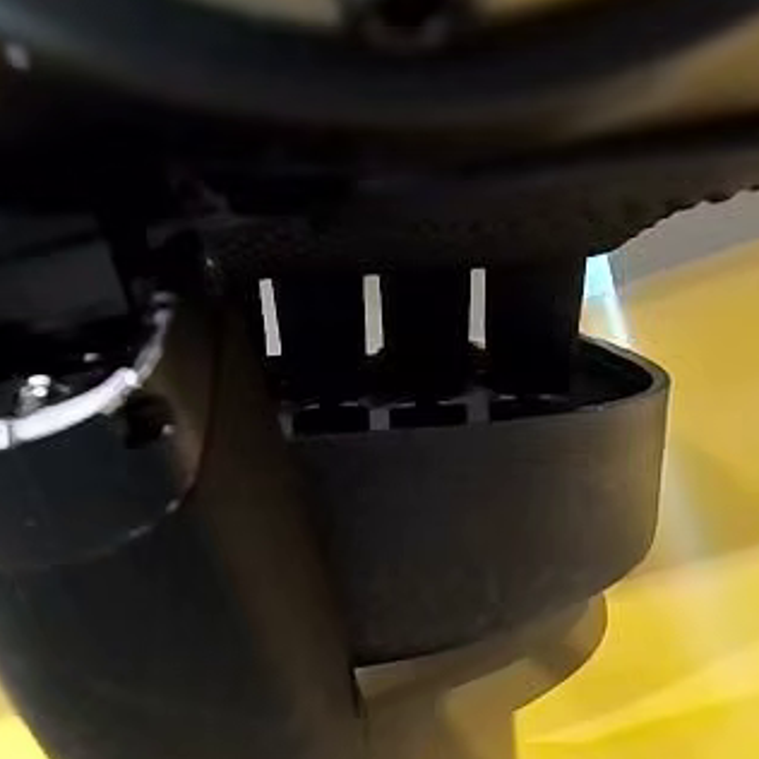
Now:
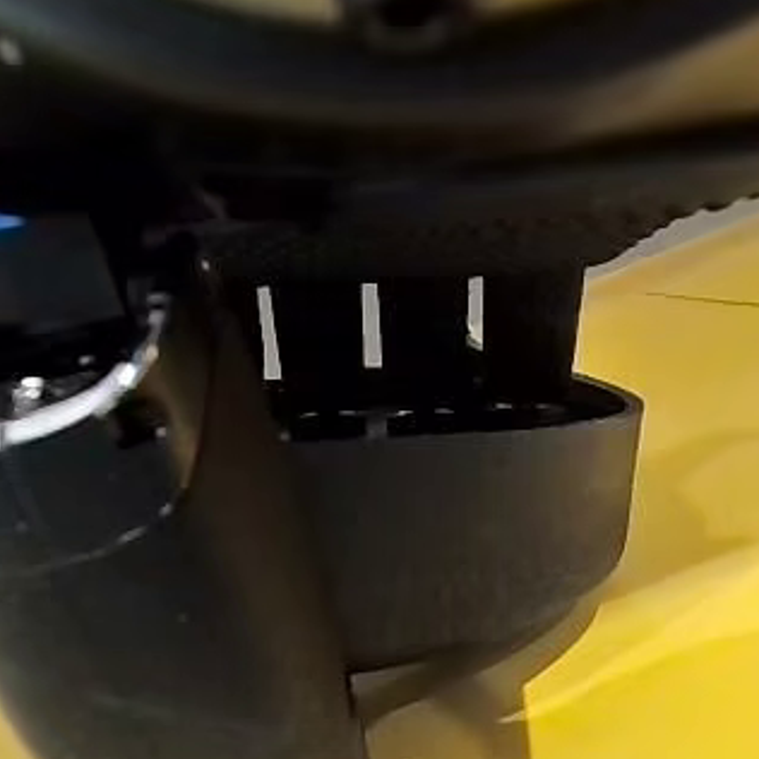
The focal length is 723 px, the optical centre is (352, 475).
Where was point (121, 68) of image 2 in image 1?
on the gripper
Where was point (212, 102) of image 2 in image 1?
on the gripper
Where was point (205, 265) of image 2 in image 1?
on the gripper
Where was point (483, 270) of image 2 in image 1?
on the gripper
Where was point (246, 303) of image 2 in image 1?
on the gripper
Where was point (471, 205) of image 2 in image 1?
on the gripper
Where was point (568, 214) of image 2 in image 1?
on the gripper
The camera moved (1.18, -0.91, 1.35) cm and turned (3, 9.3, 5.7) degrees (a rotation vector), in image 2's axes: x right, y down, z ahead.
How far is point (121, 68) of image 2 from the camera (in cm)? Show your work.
In image 1: it moves with the camera, so can't triangulate
Estimated depth ≈ 4.3 cm
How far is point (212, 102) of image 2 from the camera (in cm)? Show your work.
In image 1: it moves with the camera, so can't triangulate
Estimated depth ≈ 4.5 cm
